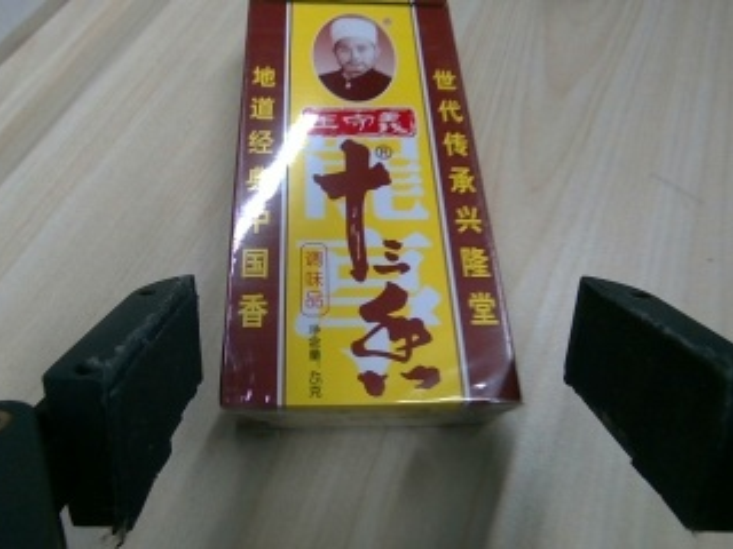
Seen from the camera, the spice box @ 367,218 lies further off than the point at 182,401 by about 24 mm.
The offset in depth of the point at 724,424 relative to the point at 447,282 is -37 mm.
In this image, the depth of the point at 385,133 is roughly 117 mm.
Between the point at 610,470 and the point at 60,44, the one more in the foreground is the point at 610,470.
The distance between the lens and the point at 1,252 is 123 mm.
